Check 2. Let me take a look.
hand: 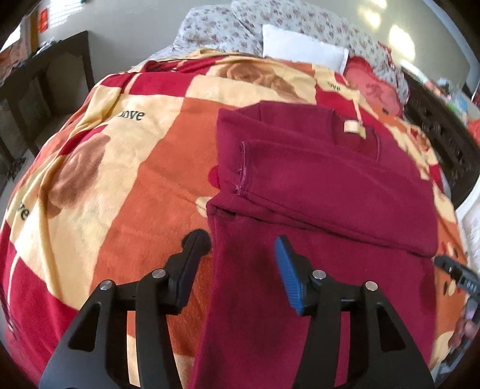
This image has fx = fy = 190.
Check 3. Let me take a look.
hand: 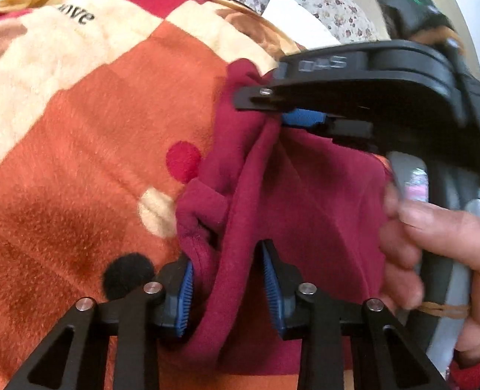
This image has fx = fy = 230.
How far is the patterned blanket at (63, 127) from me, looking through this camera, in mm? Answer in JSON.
{"answer_mm": 100}
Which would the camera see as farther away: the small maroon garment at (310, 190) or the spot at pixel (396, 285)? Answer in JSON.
{"answer": "small maroon garment at (310, 190)"}
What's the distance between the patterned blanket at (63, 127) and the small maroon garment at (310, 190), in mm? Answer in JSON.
{"answer_mm": 182}
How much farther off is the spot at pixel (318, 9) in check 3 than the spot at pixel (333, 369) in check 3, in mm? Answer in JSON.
{"answer_mm": 603}
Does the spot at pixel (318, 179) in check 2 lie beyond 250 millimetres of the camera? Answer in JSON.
{"answer": false}
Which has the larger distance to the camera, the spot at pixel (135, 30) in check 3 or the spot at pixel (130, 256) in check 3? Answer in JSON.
{"answer": "spot at pixel (135, 30) in check 3"}
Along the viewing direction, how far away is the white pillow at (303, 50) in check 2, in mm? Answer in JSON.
{"answer_mm": 561}
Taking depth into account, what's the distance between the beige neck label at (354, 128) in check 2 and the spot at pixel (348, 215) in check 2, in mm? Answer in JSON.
{"answer_mm": 156}
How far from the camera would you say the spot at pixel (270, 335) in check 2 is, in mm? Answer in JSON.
{"answer_mm": 121}
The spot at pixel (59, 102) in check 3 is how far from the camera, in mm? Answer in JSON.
{"answer_mm": 100}
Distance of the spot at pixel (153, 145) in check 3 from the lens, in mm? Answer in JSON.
{"answer_mm": 138}
